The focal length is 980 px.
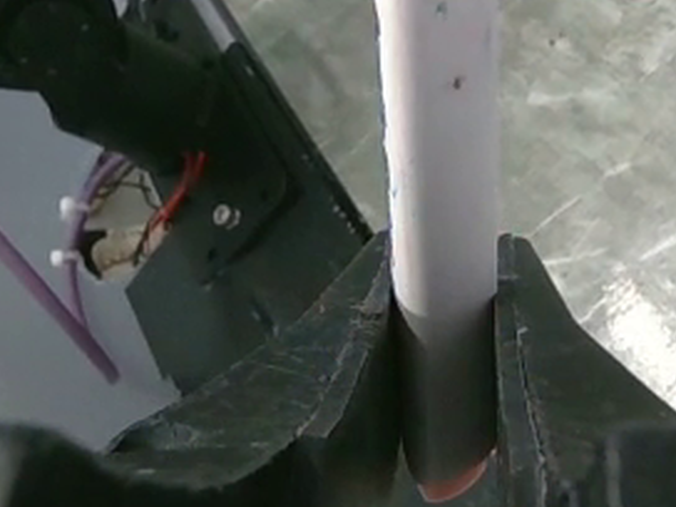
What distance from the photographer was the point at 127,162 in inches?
22.39

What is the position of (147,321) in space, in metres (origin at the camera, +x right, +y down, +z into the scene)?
(-0.093, 0.033, 0.513)

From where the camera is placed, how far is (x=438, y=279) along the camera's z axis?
11.1 centimetres

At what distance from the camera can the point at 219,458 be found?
69mm

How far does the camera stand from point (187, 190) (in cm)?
51.1

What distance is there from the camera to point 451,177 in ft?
0.338

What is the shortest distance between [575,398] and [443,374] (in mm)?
34

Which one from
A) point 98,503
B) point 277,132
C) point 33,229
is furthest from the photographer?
point 33,229

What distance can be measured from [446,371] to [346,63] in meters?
0.371

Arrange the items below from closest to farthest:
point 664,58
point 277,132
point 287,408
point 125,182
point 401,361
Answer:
point 287,408
point 401,361
point 664,58
point 277,132
point 125,182

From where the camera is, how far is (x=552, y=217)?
1.217ft

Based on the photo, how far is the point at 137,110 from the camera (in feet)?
1.578

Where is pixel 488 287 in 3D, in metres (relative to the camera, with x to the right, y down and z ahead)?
(0.018, 0.004, 0.114)

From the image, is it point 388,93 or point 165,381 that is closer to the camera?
point 388,93

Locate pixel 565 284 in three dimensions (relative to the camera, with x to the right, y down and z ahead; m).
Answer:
(0.085, 0.012, 0.360)

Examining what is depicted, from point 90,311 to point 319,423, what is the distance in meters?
0.488

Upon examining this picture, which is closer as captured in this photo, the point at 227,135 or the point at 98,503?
the point at 98,503

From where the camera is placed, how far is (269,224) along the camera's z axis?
0.472m

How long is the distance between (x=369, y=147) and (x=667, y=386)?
0.183 metres

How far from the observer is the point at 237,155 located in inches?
19.44

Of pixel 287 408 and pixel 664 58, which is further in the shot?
pixel 664 58

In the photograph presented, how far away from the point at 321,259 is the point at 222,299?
6.1 centimetres

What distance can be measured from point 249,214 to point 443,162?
378 millimetres
